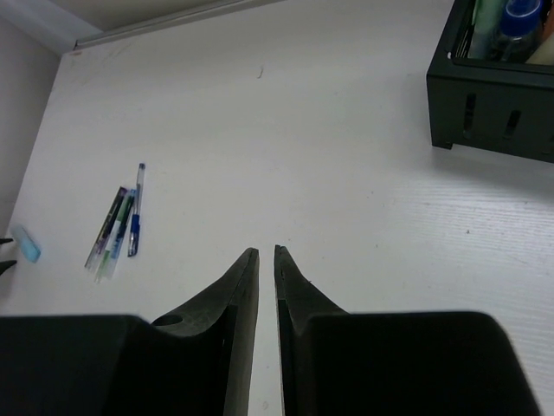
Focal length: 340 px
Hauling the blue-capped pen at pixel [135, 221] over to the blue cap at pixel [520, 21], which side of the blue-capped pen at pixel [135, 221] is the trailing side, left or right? left
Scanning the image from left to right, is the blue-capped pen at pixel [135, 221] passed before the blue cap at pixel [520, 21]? yes
